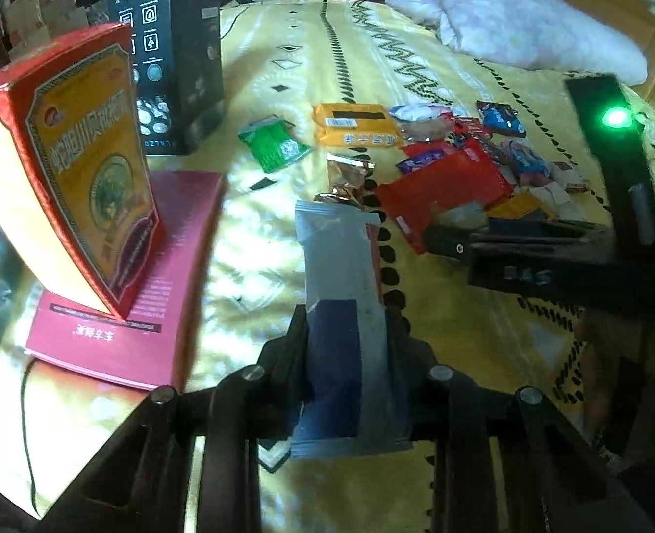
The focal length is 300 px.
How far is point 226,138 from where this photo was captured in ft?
0.883

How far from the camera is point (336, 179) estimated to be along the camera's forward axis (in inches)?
9.53

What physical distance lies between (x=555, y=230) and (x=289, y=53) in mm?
485

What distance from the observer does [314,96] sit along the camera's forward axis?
1.079ft

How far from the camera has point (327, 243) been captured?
0.115 meters

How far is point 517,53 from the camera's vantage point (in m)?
0.489

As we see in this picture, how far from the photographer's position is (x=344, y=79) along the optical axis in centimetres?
37.3

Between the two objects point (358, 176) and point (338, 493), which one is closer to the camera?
point (338, 493)

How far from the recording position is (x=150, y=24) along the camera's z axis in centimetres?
15.0

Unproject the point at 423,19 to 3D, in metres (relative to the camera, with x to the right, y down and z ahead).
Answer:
(0.287, -0.748, 0.651)

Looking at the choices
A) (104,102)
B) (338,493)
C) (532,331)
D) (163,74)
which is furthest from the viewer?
(163,74)

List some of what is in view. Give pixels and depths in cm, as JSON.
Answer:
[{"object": "yellow bedspread", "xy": [259, 246], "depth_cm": 20.2}, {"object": "pale floral pillow", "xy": [519, 25], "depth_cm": 45.9}, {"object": "tall black box", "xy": [176, 59], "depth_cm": 18.3}, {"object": "flat magenta box", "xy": [151, 285], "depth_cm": 16.1}]

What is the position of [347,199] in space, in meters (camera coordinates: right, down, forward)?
(0.015, -0.050, 0.225)

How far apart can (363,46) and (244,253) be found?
528 millimetres

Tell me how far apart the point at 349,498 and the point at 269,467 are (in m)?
0.043

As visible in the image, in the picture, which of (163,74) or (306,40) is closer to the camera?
(163,74)

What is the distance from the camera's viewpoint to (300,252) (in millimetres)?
201

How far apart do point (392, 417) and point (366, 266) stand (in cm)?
5.5
